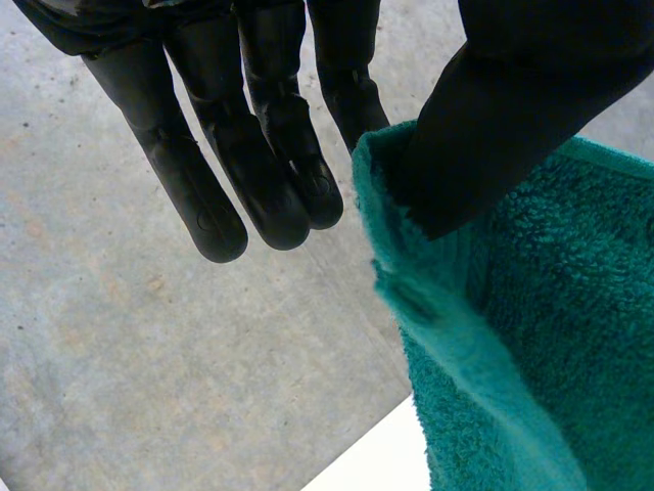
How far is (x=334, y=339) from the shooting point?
69.6 cm

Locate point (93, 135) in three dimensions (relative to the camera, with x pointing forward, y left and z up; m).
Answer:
(0.662, 0.390, 0.189)

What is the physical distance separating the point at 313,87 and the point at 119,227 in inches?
16.71

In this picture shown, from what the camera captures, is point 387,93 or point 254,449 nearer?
point 254,449

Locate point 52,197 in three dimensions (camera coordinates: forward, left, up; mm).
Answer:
(638, 442, 82)

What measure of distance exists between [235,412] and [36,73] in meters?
0.65

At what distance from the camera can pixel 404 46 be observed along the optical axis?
80.1 centimetres

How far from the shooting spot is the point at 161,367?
2.087 feet

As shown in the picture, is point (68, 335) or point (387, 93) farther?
point (387, 93)

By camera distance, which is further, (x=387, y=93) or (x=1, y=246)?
(x=387, y=93)

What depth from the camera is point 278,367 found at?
2.201 ft

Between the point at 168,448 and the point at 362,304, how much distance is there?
38.8 cm

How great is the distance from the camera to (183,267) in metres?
0.66

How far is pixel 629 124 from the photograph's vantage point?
886 mm

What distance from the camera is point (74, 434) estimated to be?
0.60m

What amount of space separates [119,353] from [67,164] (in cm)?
31.8

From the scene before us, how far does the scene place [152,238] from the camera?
0.66m

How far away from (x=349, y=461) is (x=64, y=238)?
0.57m

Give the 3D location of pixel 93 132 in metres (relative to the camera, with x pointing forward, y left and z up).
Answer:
(0.663, 0.391, 0.194)

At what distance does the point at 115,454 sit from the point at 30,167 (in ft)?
1.55

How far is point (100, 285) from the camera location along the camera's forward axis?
0.64 meters
